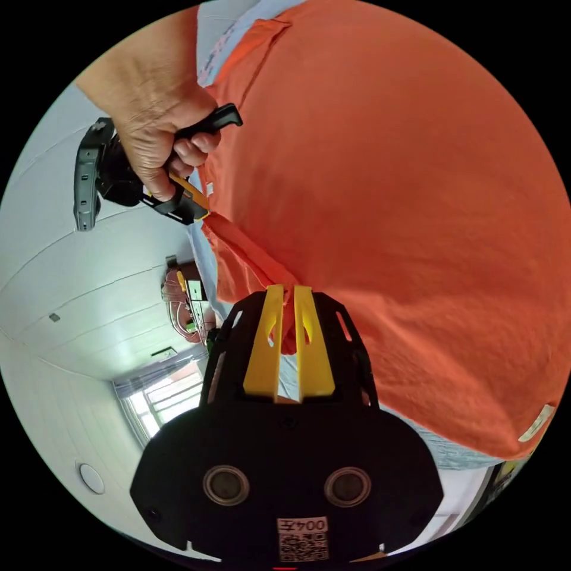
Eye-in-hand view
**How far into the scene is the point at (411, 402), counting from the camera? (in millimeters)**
About 155 millimeters

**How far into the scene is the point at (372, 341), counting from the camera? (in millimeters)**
About 191 millimeters

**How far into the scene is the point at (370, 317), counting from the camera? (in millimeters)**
About 187 millimeters

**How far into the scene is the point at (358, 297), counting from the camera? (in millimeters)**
About 193 millimeters

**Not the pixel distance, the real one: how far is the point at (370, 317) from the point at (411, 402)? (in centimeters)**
About 13.6 centimeters

